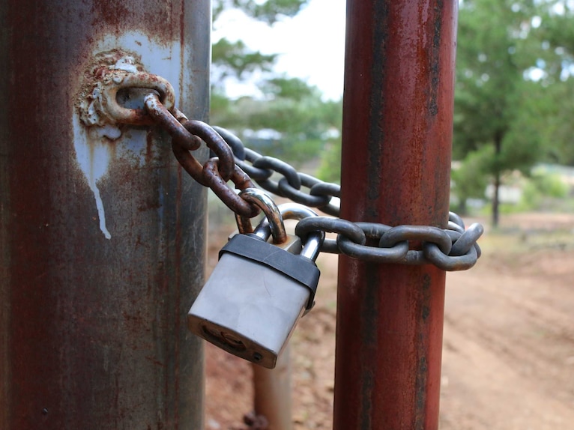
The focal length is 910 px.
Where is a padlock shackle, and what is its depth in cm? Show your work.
Location: (297, 215)
Edges: (264, 217), (322, 243)
Size in the image = √((322 - 264)² + (243 - 217)²) = 64 px
Actual size ≈ 4.1 cm
Depth = focal length × actual size / size in the image = 910 × 4.1 / 64 = 58.3 cm
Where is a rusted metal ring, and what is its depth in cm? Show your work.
Location: (133, 82)
Edges: (100, 100), (174, 90)
Size in the image = √((174 - 100)² + (100 - 90)²) = 75 px
Actual size ≈ 4.7 cm
Depth = focal length × actual size / size in the image = 910 × 4.7 / 75 = 57.0 cm
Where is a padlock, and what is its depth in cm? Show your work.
Location: (258, 289)
Edges: (227, 350), (302, 205)
Size in the image = √((302 - 227)² + (350 - 205)²) = 163 px
Actual size ≈ 9.9 cm
Depth = focal length × actual size / size in the image = 910 × 9.9 / 163 = 55.3 cm
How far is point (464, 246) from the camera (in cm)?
58.1
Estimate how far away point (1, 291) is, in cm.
61.2
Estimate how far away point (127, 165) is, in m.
0.59
